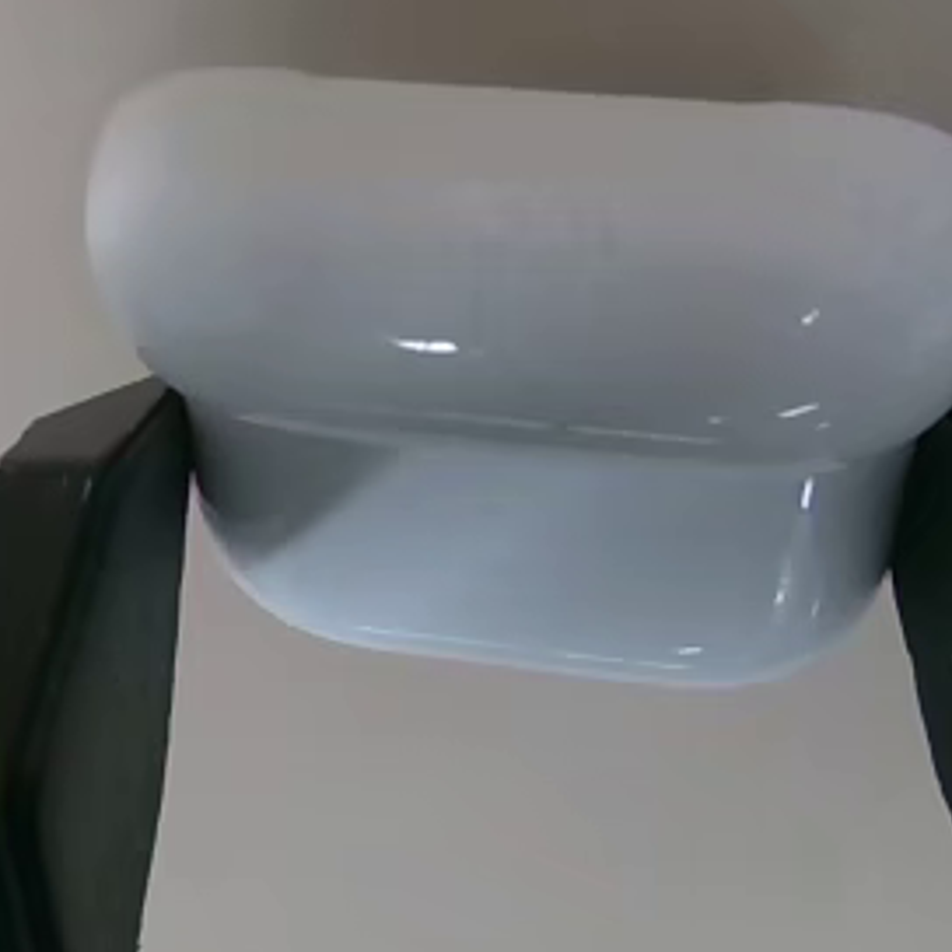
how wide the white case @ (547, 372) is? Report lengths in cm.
4.9 cm
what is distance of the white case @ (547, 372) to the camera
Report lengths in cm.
8.0 cm
